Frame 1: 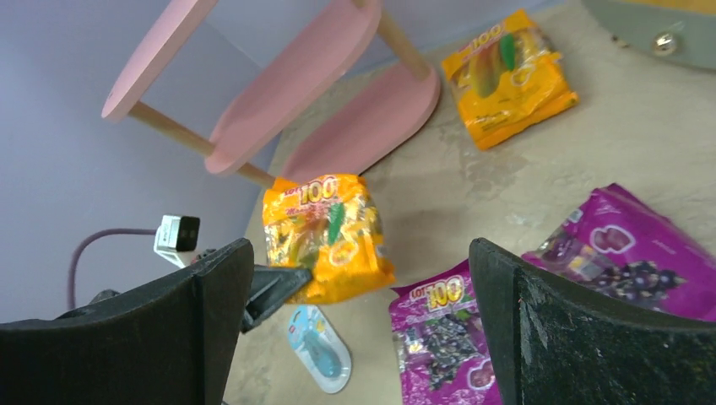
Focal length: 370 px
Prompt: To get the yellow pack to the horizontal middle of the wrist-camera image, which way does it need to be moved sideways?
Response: left

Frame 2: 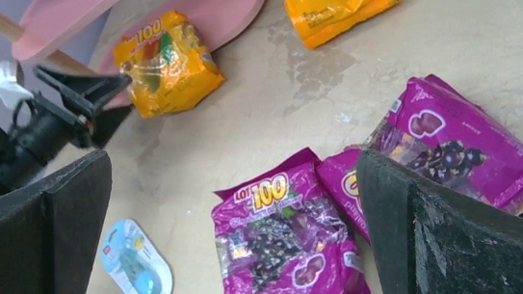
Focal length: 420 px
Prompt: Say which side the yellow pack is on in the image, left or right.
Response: left

